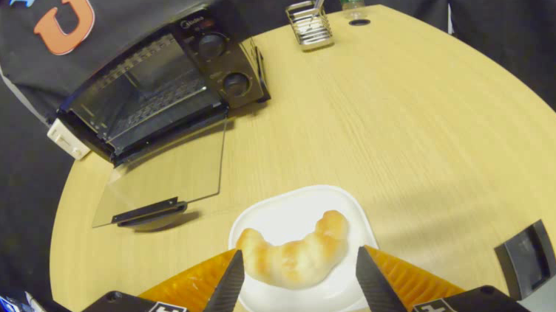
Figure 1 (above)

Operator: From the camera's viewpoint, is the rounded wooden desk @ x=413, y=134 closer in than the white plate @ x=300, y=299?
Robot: No.
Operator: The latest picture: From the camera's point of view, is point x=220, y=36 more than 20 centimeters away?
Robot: Yes.
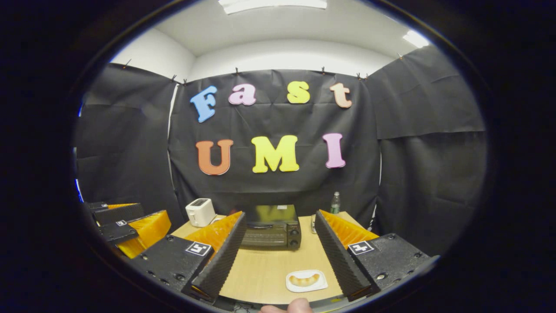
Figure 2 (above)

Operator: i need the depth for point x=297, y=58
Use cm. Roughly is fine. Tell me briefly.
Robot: 112 centimeters or so.
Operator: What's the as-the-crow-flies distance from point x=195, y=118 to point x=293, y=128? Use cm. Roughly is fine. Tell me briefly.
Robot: Straight line: 84 centimeters.
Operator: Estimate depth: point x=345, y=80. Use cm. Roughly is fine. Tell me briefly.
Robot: It's roughly 110 centimeters from the lens.
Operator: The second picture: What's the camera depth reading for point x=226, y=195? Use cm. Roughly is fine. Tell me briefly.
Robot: Estimated at 101 centimeters.
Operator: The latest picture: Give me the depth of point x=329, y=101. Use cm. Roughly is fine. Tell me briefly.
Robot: Its depth is about 109 centimeters.
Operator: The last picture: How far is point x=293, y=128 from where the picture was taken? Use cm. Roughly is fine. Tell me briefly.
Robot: Somewhere near 109 centimeters.
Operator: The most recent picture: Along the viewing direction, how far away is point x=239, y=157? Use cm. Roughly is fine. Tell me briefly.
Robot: The camera is 104 centimeters from point x=239, y=157.
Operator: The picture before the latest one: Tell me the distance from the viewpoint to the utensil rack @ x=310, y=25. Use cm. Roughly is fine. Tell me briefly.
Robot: 42 centimeters.
